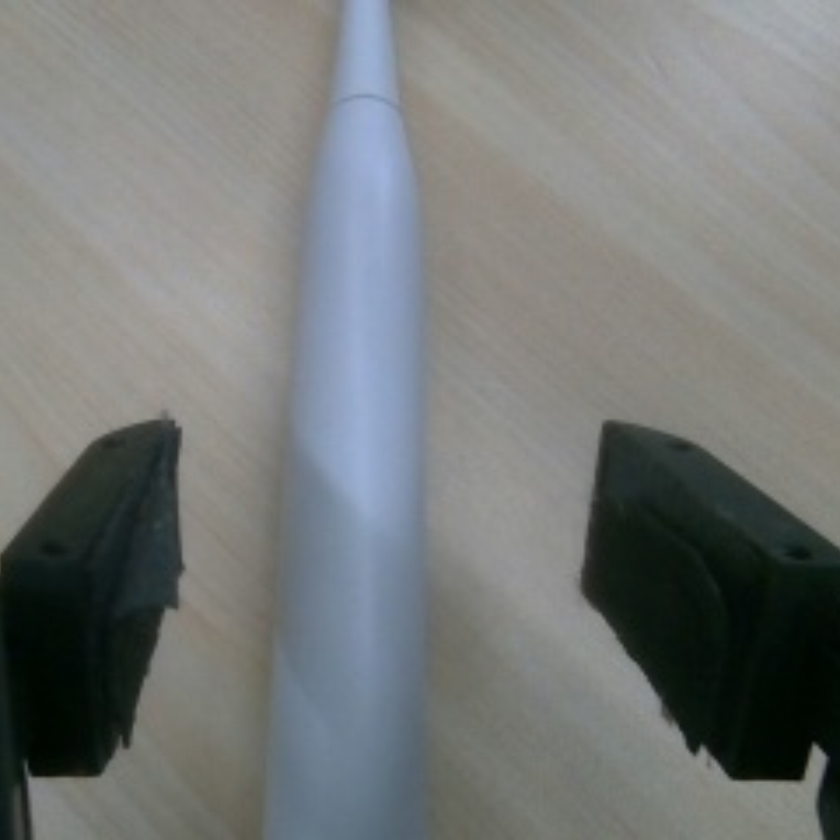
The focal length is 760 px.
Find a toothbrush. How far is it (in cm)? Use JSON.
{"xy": [348, 782], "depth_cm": 11.6}
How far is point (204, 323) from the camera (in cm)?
15.7
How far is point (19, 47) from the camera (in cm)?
17.6
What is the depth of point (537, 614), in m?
0.142
